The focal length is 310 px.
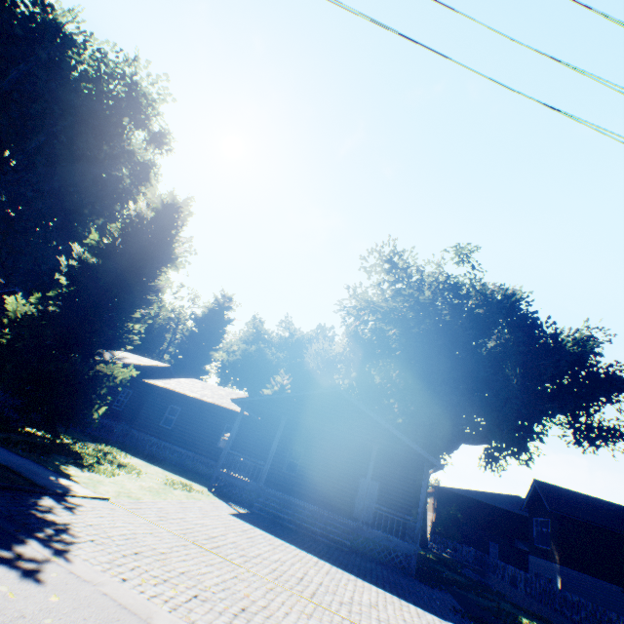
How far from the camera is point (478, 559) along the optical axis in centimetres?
3159

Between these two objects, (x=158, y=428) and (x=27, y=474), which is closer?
(x=27, y=474)

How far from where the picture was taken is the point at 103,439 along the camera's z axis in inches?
810

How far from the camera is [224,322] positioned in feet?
177

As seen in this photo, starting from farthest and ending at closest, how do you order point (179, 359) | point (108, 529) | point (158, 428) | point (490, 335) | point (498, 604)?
point (179, 359), point (490, 335), point (158, 428), point (498, 604), point (108, 529)

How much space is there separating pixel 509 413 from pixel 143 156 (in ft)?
170

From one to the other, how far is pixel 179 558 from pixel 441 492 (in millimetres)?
49305

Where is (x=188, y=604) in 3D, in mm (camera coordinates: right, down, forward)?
(-1754, 4153, 4438)

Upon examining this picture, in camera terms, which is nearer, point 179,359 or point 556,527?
point 556,527

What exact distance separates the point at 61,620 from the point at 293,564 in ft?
22.1

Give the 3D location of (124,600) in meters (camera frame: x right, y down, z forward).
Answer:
(-2.42, 3.72, 4.02)

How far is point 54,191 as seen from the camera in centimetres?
2775

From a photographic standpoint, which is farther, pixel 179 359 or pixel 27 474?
pixel 179 359

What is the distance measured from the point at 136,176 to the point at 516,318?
48656 mm

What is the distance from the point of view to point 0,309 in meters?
20.8

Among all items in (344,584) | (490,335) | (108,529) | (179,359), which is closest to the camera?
(108,529)

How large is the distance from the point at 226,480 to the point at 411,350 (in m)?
23.8

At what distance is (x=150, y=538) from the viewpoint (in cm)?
634

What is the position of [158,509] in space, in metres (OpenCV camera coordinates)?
(-4.40, 5.65, 8.93)

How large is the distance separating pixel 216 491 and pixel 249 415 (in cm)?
589

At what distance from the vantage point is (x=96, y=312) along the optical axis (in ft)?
45.5

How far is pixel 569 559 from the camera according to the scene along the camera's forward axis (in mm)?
22641

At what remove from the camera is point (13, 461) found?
7922mm
